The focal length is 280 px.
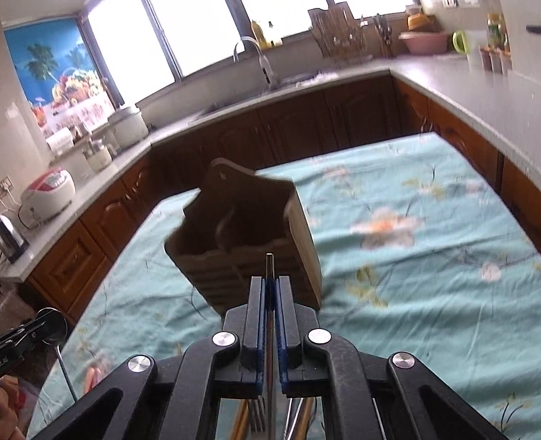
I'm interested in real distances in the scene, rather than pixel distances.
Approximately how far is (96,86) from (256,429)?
240.9 centimetres

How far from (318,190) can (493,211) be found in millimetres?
301

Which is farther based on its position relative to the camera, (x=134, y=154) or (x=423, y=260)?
(x=134, y=154)

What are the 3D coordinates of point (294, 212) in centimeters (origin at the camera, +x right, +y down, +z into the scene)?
(2.3, -0.7, 25.4)

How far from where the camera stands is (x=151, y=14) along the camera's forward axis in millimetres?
1487

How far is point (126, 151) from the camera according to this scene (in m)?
1.588

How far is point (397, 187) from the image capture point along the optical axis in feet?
1.358

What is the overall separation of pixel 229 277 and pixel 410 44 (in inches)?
60.86

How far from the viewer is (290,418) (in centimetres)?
20.3

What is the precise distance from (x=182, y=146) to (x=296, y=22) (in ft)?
3.680

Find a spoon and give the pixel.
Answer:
(53, 329)

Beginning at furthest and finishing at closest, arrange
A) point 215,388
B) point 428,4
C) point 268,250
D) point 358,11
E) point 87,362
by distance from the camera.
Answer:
point 358,11 > point 428,4 > point 87,362 > point 268,250 > point 215,388

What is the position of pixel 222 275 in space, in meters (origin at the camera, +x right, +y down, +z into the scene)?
(-0.050, 0.058, 0.281)

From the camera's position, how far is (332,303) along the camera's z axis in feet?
0.966

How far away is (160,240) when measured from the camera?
1.794 feet

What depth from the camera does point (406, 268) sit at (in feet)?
0.945

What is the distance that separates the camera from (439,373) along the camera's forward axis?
0.595 feet

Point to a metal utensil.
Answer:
(270, 264)
